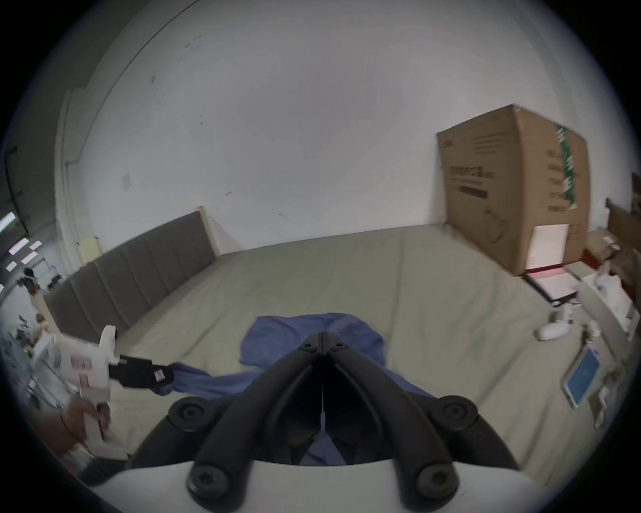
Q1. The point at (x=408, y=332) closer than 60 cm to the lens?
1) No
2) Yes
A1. 2

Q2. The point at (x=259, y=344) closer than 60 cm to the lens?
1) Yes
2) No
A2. 1

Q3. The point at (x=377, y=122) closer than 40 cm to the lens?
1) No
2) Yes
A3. 1

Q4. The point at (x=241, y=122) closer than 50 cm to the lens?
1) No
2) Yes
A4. 1

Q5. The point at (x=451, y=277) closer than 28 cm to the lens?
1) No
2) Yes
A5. 1

